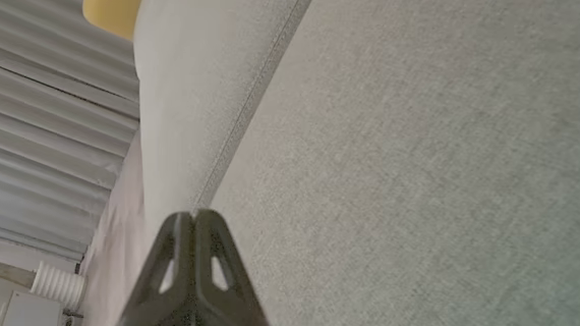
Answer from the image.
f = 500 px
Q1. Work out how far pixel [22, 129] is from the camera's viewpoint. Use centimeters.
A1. Around 348.6 cm.

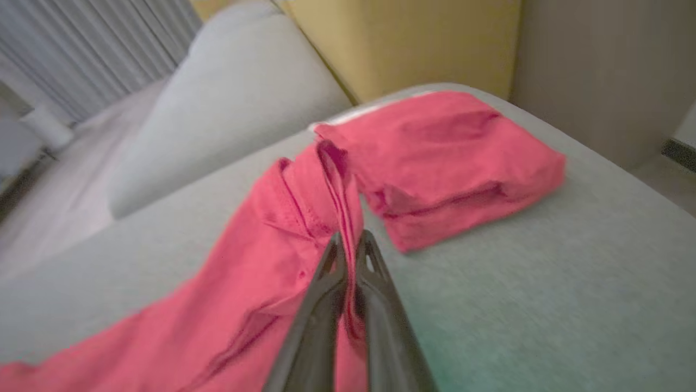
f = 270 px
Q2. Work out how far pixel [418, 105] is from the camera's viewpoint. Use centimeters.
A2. Around 24.4 cm.

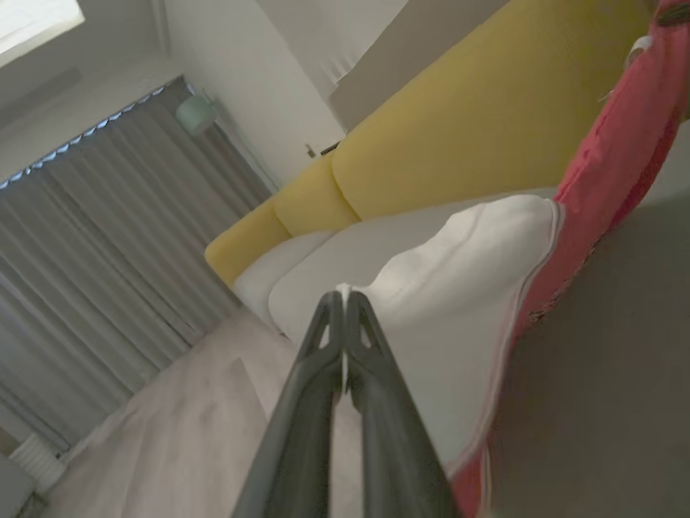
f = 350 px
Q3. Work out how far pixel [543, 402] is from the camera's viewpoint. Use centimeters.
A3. Around 28.0 cm.

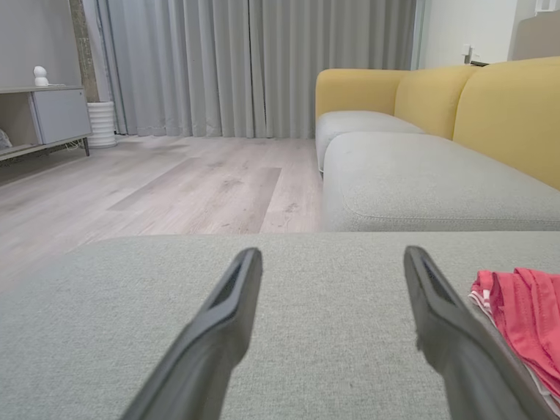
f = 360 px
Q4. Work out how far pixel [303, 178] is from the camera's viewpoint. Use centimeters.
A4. Around 221.3 cm.

